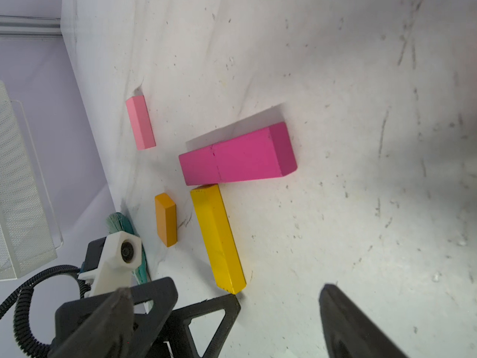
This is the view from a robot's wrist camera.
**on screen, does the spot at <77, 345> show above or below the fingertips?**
Below.

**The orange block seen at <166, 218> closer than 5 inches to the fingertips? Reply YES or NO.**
NO.

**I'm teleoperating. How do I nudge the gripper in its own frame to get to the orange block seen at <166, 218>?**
3.0 inches left / 4.7 inches down / 7.4 inches forward.

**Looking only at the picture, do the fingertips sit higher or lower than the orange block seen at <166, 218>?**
Lower.

